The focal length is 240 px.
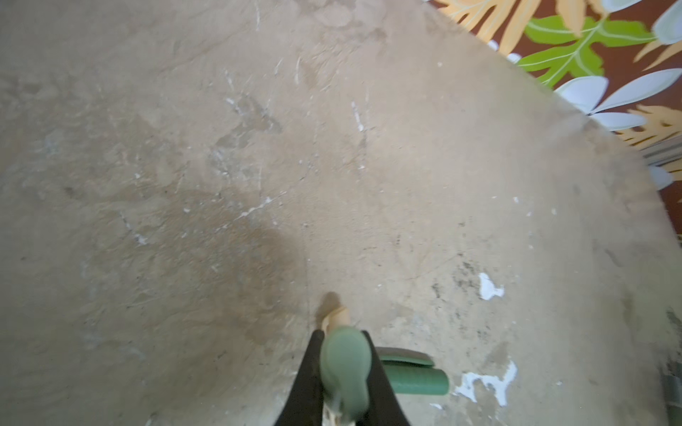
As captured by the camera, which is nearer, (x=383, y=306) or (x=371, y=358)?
(x=371, y=358)

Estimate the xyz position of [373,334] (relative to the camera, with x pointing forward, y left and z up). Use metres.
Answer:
(0.150, -0.021, -0.073)

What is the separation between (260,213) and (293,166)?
0.038 meters

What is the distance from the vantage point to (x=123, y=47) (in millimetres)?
137

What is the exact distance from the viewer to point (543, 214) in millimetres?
274

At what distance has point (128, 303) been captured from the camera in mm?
107

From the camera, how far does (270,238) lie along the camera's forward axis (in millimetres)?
141

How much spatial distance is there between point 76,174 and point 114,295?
0.187 ft

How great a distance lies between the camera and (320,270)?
14.7cm

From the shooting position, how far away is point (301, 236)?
0.487 feet

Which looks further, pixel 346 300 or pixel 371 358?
pixel 346 300

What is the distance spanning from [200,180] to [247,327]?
0.079 m

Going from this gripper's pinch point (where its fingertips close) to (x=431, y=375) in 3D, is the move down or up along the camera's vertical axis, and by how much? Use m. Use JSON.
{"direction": "down", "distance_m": 0.044}

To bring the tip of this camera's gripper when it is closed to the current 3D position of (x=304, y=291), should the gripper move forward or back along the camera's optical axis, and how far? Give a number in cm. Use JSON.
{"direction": "forward", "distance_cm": 4.6}

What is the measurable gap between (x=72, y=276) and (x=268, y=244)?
8.2 centimetres

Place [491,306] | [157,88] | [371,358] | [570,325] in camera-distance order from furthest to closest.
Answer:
[570,325]
[491,306]
[157,88]
[371,358]

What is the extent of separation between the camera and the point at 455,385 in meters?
0.164

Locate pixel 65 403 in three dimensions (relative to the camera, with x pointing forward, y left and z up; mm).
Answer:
(92, 105, -69)

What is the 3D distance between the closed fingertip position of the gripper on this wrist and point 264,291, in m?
0.056

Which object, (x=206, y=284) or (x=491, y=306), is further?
(x=491, y=306)

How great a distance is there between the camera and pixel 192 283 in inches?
4.69

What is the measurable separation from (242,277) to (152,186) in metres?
0.064

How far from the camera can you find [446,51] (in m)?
0.290

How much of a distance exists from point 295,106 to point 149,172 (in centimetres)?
9.9

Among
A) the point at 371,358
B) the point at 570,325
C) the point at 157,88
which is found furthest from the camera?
the point at 570,325

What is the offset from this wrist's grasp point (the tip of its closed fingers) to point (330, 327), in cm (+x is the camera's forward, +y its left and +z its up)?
(3.9, 0.4, -1.0)

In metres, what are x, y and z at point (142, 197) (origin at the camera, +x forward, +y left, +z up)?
(0.121, 0.099, 0.006)
